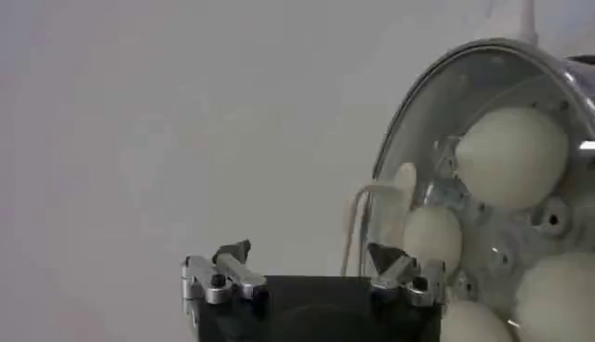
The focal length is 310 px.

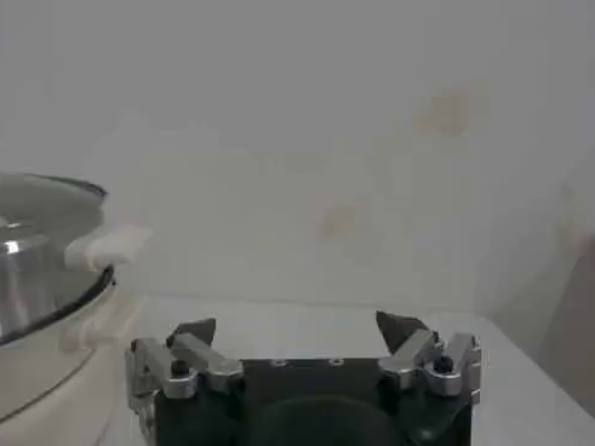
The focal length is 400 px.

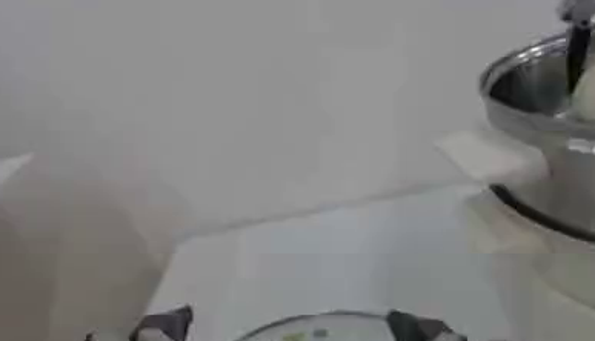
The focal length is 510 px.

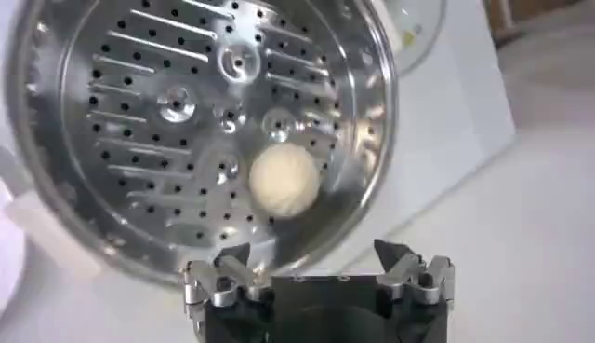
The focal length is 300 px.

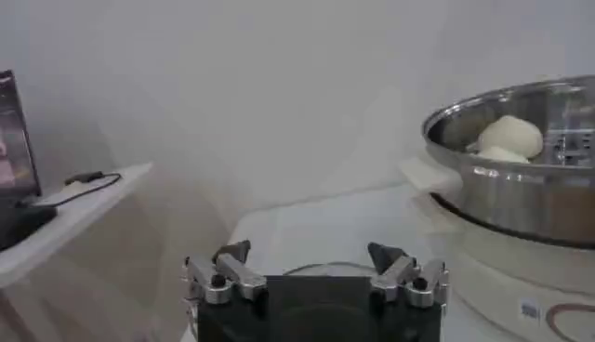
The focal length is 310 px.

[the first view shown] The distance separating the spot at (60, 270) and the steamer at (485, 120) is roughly 0.69 m.
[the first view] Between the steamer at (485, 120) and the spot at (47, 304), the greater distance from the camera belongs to the spot at (47, 304).
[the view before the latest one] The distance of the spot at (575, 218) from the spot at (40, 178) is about 0.60 m.
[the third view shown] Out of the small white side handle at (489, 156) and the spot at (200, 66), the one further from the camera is the spot at (200, 66).
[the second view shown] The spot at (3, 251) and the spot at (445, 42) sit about 0.57 m from each other.
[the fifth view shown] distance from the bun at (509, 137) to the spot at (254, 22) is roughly 0.51 m
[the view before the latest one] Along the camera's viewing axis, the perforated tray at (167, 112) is 0.28 m out.
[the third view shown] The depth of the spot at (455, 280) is 0.54 m.
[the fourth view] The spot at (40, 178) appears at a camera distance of 0.20 m.
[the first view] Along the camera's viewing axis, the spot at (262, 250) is 0.57 m out.
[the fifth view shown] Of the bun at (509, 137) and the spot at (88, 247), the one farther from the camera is the spot at (88, 247).
